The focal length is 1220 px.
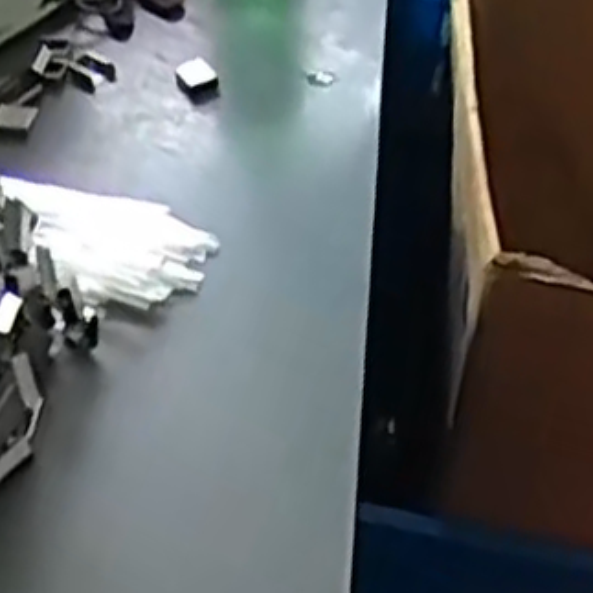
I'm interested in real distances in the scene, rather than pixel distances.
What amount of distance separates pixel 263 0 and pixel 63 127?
261mm

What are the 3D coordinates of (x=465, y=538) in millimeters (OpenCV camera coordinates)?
(152, 218, 1104)

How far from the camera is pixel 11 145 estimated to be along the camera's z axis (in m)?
1.05

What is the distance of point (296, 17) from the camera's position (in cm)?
118.6

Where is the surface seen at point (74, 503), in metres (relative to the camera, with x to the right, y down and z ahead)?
(-0.140, 0.131, 0.774)

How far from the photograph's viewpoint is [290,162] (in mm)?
1047

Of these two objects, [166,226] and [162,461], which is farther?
[166,226]

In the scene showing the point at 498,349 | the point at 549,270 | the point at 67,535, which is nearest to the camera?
the point at 67,535

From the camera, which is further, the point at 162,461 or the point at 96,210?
the point at 96,210

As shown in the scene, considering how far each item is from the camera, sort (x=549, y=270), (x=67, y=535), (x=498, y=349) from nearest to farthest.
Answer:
(x=67, y=535) < (x=549, y=270) < (x=498, y=349)

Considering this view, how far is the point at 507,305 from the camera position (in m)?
0.90

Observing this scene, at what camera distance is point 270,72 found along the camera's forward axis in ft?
3.68

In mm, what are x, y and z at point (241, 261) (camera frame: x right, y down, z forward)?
(-42, -27, 937)

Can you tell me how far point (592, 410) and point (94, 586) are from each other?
414 millimetres

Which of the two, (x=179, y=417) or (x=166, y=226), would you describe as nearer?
(x=179, y=417)

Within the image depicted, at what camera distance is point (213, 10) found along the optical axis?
1.22 meters

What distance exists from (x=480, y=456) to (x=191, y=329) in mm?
298

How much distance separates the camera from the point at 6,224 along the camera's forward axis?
78.3cm

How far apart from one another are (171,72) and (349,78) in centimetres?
16.4

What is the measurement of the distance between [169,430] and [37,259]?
0.14 m

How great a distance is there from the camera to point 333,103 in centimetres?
108.5

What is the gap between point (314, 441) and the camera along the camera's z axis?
33.18 inches

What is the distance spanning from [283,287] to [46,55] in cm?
36.3
